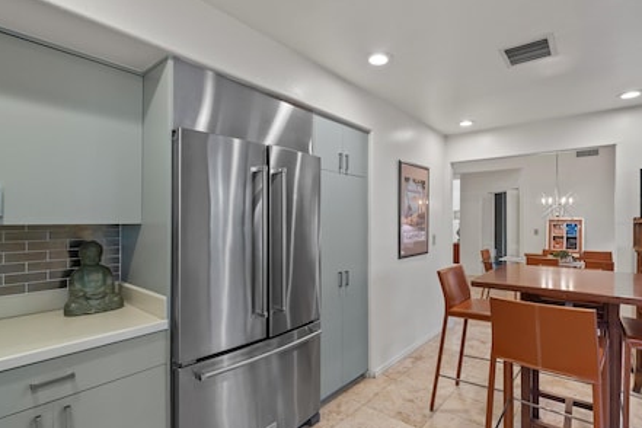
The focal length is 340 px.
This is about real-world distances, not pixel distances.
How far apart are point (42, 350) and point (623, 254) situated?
421cm

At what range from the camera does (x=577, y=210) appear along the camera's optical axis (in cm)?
593

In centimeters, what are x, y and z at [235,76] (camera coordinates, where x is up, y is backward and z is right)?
(78, -200, -46)

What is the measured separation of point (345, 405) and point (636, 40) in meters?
3.19

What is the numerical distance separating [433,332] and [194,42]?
3729mm

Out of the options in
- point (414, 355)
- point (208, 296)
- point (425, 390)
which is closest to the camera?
point (208, 296)

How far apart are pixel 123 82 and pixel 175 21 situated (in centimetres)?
45

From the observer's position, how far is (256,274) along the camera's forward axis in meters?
2.00

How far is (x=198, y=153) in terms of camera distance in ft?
5.92

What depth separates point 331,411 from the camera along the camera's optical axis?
2530 millimetres

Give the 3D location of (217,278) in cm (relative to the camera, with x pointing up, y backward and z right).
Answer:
(-34, -188, -52)

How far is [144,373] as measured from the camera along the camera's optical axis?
1697 millimetres

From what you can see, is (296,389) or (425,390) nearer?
(296,389)

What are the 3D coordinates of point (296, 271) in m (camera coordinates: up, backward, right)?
(-0.37, -2.21, -0.13)

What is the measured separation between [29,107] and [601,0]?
2776 mm

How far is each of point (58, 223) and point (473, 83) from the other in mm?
2840

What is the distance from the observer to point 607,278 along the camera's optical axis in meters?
1.88

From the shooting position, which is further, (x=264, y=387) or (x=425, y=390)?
(x=425, y=390)

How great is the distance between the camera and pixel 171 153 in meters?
1.79

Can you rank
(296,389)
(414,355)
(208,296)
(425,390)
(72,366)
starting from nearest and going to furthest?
1. (72,366)
2. (208,296)
3. (296,389)
4. (425,390)
5. (414,355)

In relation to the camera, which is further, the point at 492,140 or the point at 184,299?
the point at 492,140

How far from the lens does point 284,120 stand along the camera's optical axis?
7.53 feet

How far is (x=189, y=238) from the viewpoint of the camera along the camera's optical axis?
1.80 m
